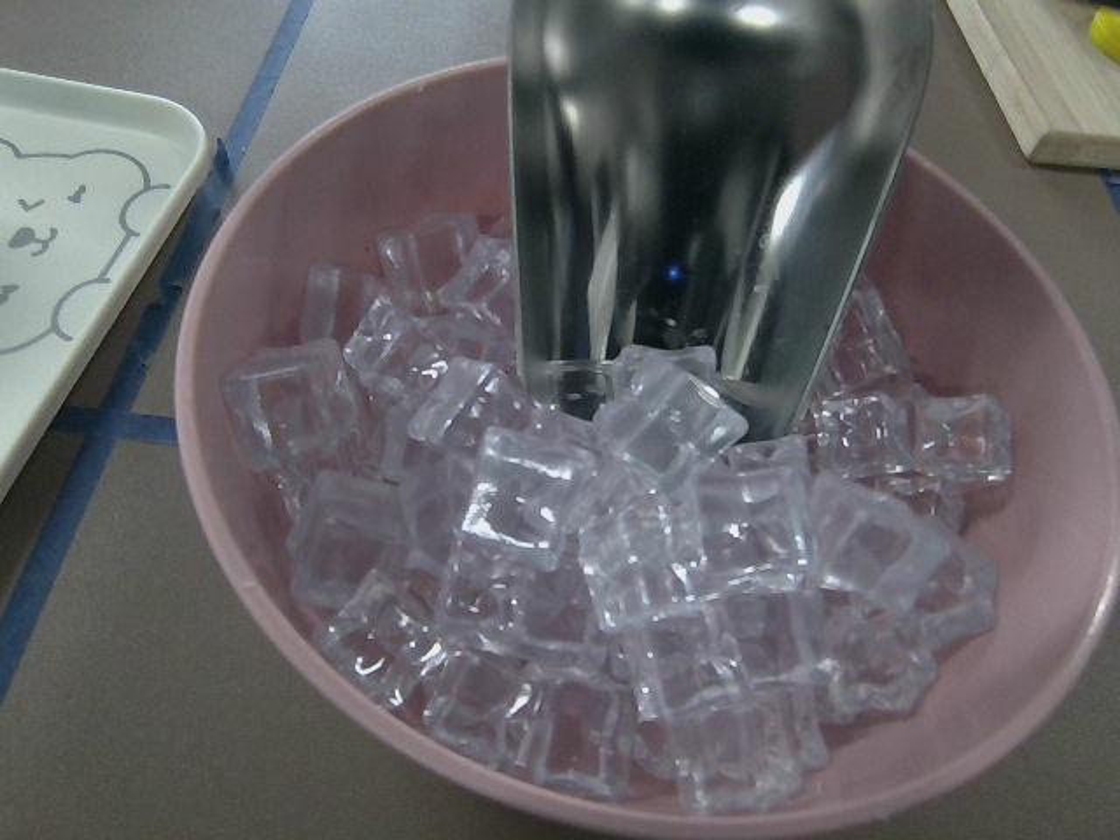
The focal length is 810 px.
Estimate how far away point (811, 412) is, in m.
0.208
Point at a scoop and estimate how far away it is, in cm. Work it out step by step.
Pixel: (772, 174)
Edges: (515, 219), (877, 219)
Span in the image = 877 - 515 = 362 px
Actual span ≈ 8.6 cm
Distance from the camera = focal length · actual span / span in the image = 810 · 8.6 / 362 = 19.2 cm
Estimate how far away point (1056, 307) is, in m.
0.197
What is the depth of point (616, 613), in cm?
17.7
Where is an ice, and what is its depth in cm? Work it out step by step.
Pixel: (347, 532)
Edges: (334, 608), (361, 478)
Span in the image = √((361 - 334)² + (608 - 478)²) = 133 px
Actual span ≈ 2.9 cm
Distance from the camera = focal length · actual span / span in the image = 810 · 2.9 / 133 = 17.7 cm
